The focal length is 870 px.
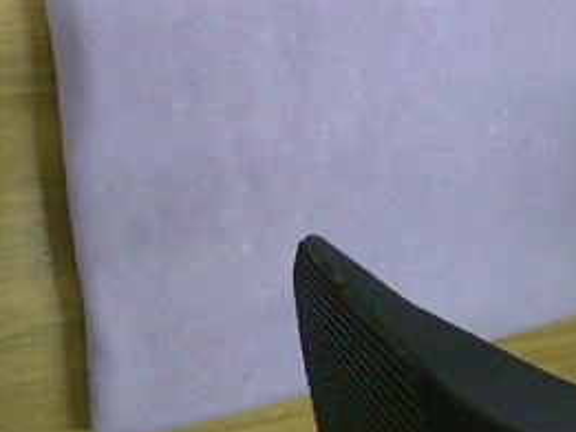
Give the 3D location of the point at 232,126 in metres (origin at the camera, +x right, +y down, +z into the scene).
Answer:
(-0.015, -0.023, 0.227)

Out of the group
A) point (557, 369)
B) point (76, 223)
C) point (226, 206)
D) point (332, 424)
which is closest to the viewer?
point (332, 424)

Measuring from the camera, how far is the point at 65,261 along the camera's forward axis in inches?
8.60

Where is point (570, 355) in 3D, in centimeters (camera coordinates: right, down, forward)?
(9.5, 4.7, 32.0)

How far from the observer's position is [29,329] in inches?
8.57

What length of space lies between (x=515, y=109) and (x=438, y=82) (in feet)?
0.10

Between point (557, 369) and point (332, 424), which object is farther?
point (557, 369)

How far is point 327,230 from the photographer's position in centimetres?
24.9

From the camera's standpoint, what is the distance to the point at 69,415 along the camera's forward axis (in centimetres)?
22.9

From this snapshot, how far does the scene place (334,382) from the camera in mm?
127

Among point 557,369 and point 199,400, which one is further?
point 557,369

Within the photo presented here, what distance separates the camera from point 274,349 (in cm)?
24.6

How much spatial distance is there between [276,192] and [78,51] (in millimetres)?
69

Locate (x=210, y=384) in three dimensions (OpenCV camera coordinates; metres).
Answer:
(-0.022, 0.045, 0.237)

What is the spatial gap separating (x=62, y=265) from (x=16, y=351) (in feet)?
0.08

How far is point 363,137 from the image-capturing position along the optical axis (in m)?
0.25

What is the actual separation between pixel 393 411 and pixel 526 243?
20.6 centimetres

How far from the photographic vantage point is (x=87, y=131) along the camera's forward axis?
0.20 meters

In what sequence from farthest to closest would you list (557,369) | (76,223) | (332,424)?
(557,369) → (76,223) → (332,424)

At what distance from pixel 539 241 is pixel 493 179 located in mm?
29

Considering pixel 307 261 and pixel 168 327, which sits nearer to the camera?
pixel 307 261

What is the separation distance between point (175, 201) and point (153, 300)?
1.04 inches

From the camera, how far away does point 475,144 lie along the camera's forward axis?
0.902ft
